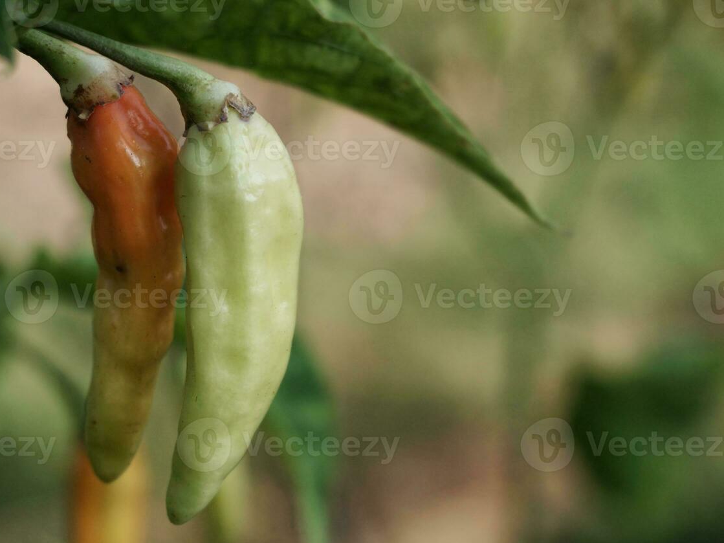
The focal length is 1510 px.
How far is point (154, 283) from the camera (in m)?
0.156
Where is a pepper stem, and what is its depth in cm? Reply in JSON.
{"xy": [169, 73], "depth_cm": 14.8}
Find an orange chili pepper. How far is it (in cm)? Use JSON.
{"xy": [127, 266], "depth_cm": 15.5}
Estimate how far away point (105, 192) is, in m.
0.152
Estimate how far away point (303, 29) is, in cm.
16.2
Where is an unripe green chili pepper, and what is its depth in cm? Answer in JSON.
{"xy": [239, 291], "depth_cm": 15.1}
